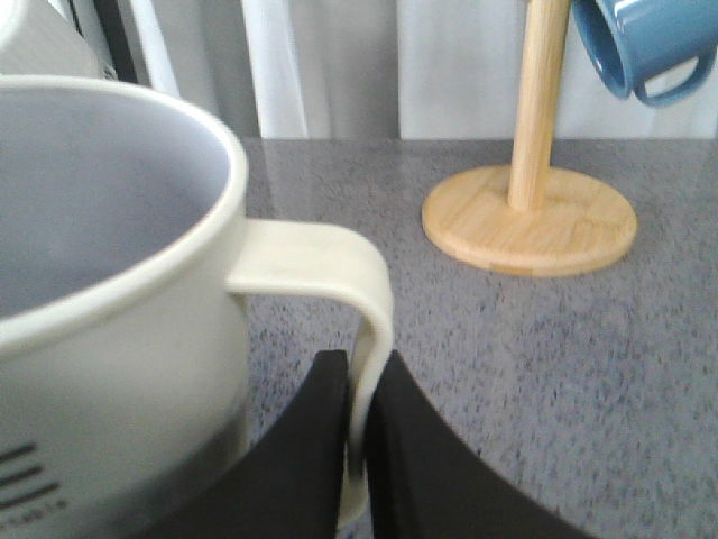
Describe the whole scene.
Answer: A large white cup with a handle fills the left side of the view, very close to the camera, on a dark speckled countertop. Behind it on the right is a wooden stand with a round base, with a blue mug beside its post. Dark gripper fingers reach in from the bottom by the white cup's handle, and a pale, curtain-like backdrop is at the back.
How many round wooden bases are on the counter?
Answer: Just one.
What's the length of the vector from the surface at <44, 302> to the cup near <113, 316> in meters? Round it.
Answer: approximately 0.08 m
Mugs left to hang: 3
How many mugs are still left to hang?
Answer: There are 3 mugs left to hang.
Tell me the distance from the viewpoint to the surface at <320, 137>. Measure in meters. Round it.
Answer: approximately 0.53 m
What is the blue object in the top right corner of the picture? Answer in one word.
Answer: Mug
